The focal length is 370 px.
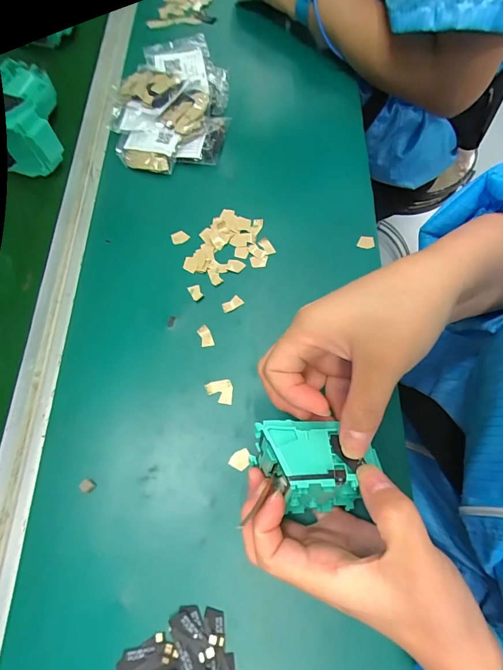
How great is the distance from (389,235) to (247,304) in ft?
3.485

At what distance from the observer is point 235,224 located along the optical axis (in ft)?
1.265

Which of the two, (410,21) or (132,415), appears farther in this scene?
(410,21)

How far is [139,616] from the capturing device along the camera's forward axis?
25.9 cm

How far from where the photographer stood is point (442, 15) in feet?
1.179

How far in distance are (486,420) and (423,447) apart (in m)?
0.114

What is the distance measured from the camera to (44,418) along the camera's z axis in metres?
0.316

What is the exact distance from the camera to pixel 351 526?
0.253m

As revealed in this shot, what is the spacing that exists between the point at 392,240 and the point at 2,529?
1293 millimetres

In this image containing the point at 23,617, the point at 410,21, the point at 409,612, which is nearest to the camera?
the point at 409,612

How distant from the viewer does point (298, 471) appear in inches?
8.21

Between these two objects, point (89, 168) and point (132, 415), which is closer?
point (132, 415)

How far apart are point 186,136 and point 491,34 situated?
31.6 centimetres

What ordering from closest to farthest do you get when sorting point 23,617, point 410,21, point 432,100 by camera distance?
point 23,617 < point 410,21 < point 432,100

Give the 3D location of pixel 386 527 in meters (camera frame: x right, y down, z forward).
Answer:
(0.068, 0.096, 0.184)

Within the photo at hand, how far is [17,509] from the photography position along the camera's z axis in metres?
0.289

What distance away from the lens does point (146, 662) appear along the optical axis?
0.820ft

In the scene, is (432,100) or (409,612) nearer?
(409,612)

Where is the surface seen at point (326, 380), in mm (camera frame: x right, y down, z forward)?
(52, 31, 254)

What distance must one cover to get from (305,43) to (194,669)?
67.3 cm

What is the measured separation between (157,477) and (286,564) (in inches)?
5.00

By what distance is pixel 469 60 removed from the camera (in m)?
0.373

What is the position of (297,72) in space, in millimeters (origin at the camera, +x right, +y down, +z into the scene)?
(57, -325, 455)
